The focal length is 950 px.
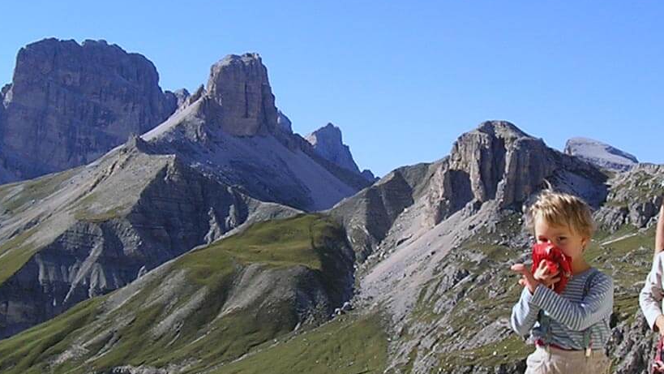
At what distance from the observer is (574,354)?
26.4ft

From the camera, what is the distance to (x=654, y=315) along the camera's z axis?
9355 millimetres

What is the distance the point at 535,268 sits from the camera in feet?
26.8

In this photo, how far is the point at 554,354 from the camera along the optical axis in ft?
26.6

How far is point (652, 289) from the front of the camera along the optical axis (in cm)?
955

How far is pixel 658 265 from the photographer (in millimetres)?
9521

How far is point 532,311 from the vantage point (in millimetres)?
8065
